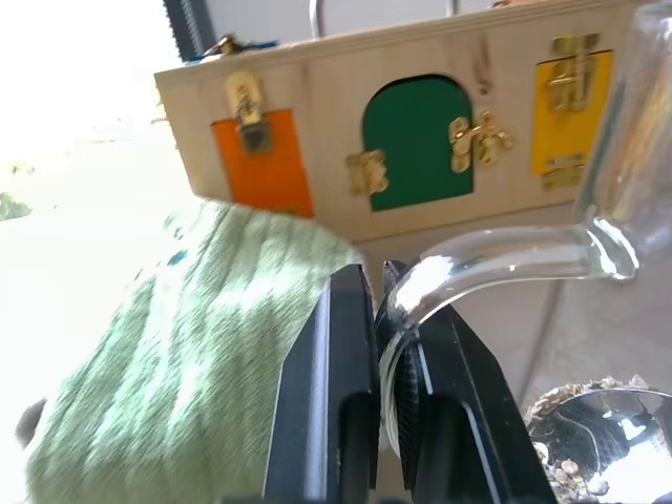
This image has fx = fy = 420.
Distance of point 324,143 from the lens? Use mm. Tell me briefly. Approximately 249mm.
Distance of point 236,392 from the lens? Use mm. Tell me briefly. Approximately 124mm.
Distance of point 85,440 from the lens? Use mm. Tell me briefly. Approximately 121mm.
